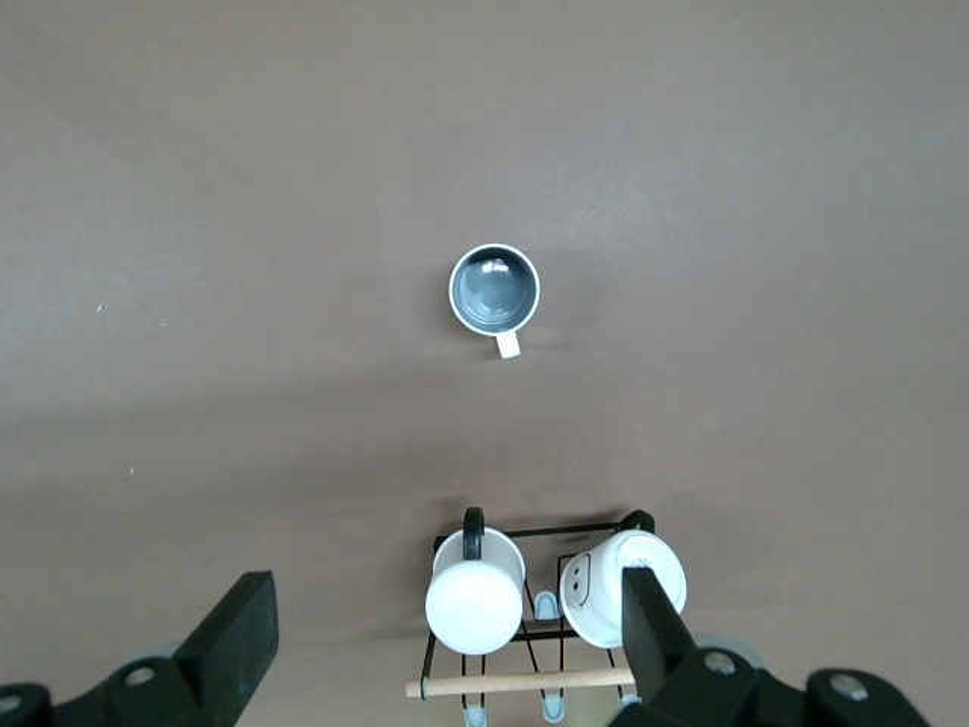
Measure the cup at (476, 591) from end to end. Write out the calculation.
True size ≈ 11.7 cm
Edge pixels: (464, 653), (490, 529)
Size in pixels = √((490 - 464)² + (653 - 529)²) = 127 px
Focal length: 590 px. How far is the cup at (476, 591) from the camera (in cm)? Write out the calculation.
Distance from the camera = focal length · true size / size in pixels = 590 · 11.7 / 127 = 54.4 cm
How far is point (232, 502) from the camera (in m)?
0.665
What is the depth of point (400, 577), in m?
0.680
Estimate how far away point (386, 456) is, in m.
0.655
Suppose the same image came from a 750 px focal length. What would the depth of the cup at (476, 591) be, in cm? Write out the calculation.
Distance from the camera = focal length · true size / size in pixels = 750 · 11.7 / 127 = 69.1 cm
